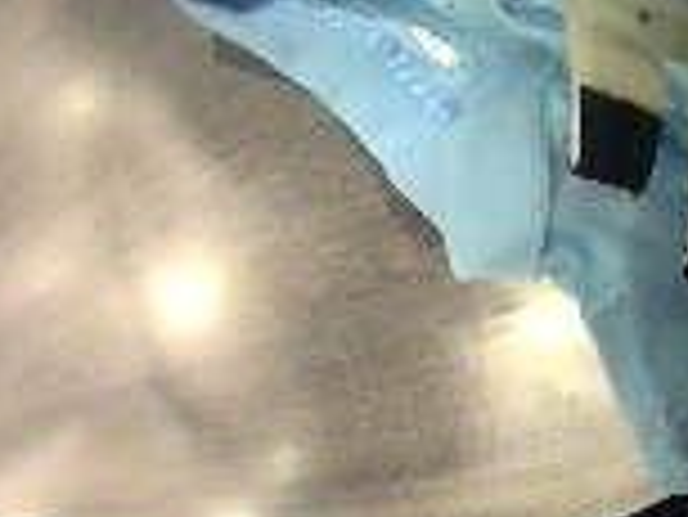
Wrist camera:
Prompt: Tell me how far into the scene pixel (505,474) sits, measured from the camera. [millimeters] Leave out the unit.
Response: 186

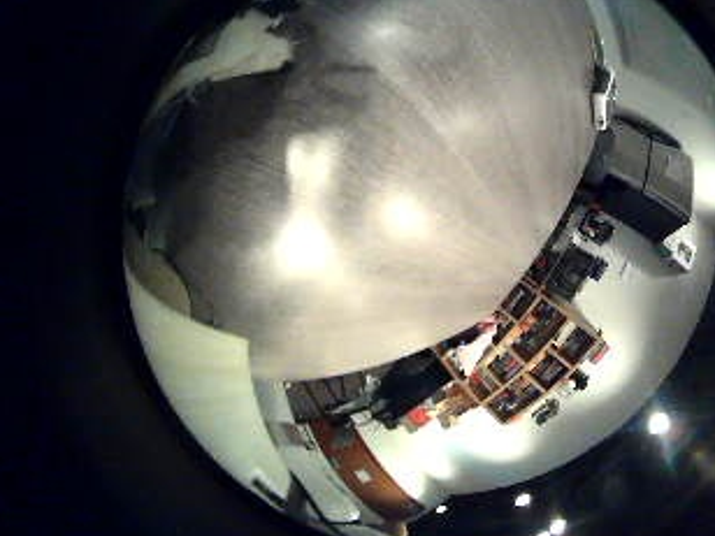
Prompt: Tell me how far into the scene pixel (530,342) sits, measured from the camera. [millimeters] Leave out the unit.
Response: 1203

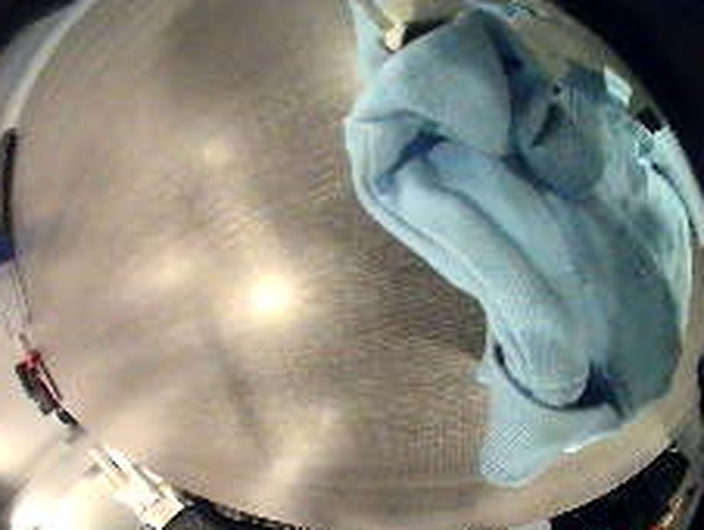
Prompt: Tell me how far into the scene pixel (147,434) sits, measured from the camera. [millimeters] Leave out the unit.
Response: 158

